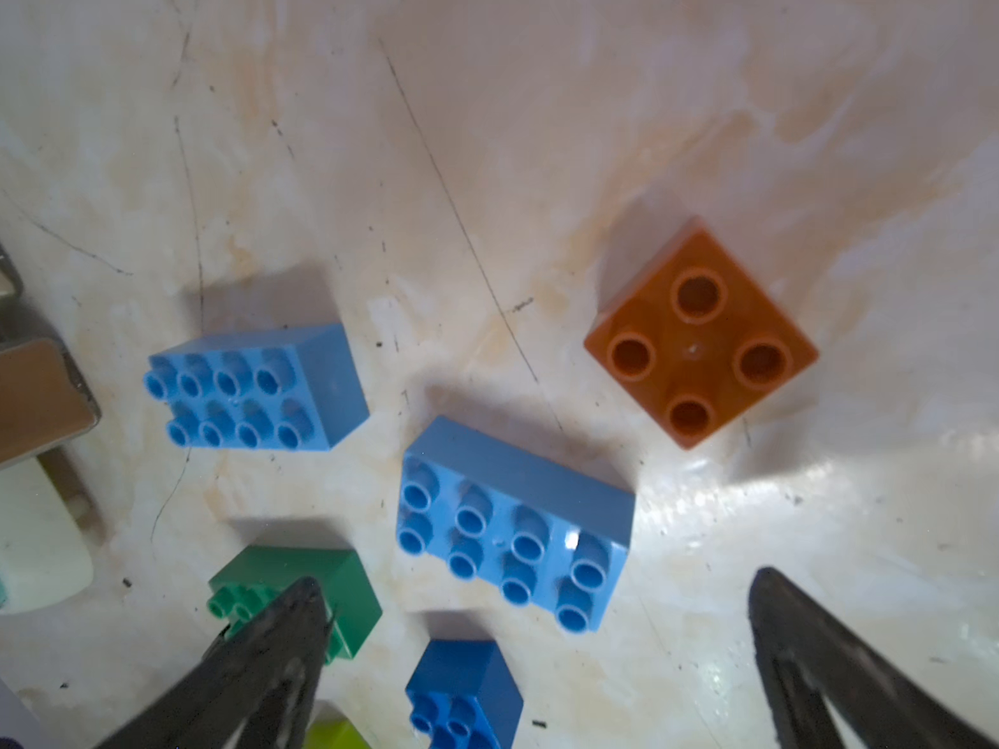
Specify the displacement of the fingertips to the orange-brown square brick at pixel [700, 334], resolved along the gripper's left-right, up-down and forward-back axes. No need to be exact.
Right: 1 inch / up: 2 inches / forward: 0 inches.
